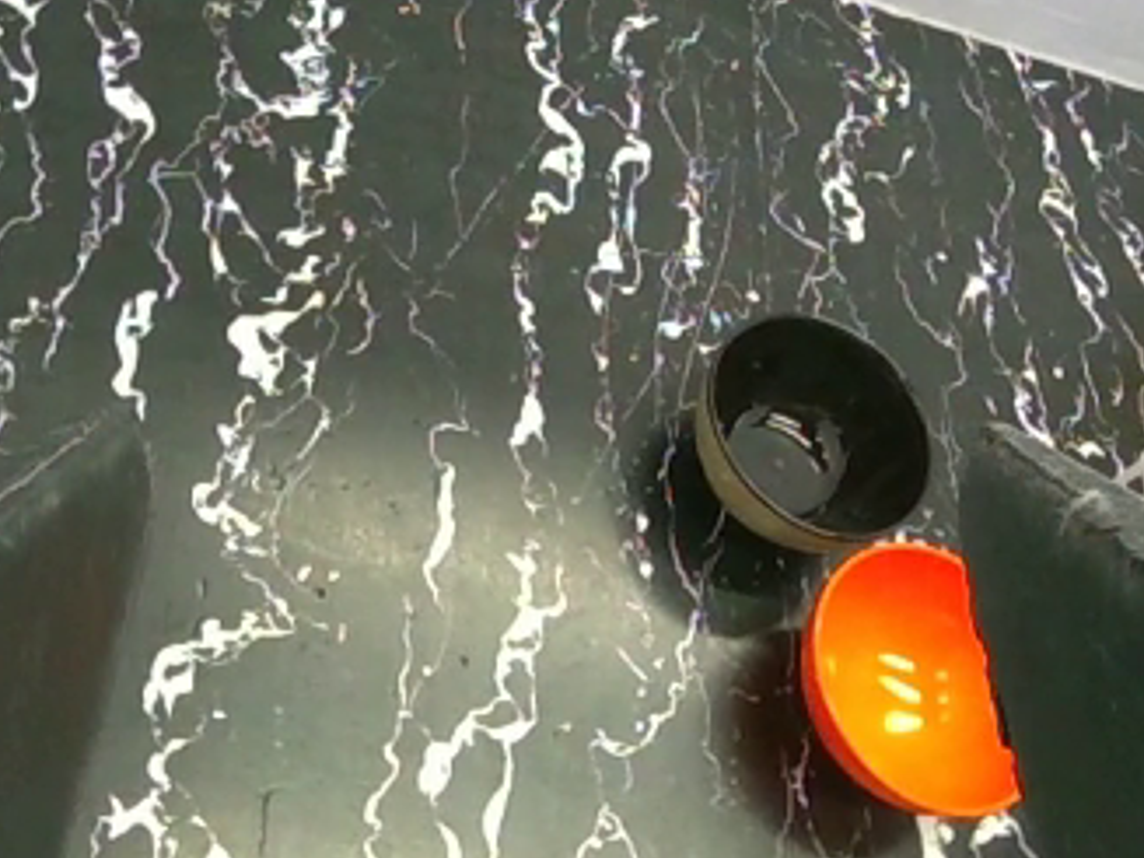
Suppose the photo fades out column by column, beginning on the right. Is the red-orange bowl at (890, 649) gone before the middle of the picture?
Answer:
Yes.
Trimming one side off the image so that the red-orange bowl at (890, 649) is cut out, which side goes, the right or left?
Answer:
Right.
